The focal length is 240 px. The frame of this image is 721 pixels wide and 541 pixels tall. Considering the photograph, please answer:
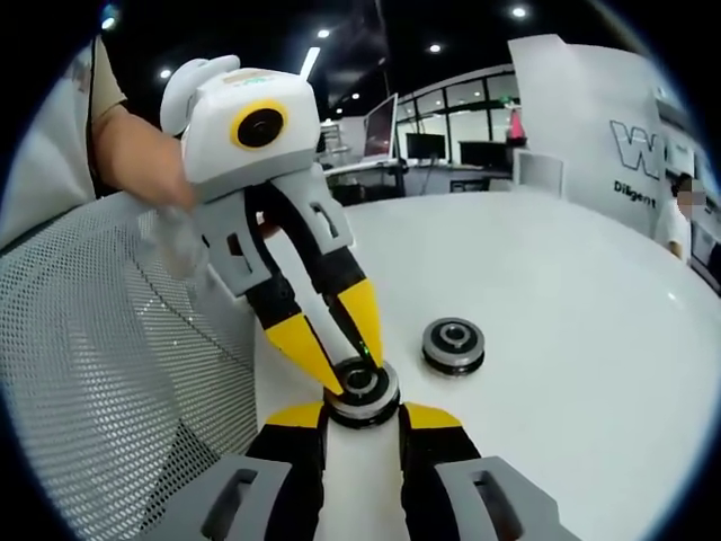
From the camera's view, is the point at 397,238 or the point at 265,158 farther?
the point at 397,238

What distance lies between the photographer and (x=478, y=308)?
0.196m

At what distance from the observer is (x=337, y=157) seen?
310.3cm

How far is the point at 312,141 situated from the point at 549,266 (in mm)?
318

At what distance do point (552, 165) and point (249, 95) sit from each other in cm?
190.7

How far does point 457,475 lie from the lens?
0.050 metres

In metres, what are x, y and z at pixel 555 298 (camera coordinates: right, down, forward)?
(0.204, 0.014, 0.192)

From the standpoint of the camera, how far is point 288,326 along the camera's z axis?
4.25 inches

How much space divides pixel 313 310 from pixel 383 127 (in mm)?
732

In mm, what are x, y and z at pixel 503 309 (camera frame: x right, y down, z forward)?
(127, 22, 189)

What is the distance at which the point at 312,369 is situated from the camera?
0.109 metres

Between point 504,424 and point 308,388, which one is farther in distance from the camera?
point 308,388

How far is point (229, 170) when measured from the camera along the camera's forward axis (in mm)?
82

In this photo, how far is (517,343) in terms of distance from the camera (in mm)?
153

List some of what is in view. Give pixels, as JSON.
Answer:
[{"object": "black rubber ring", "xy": [361, 389]}]

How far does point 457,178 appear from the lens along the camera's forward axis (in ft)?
5.968

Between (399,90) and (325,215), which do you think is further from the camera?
(399,90)

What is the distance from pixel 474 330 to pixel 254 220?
0.152 metres
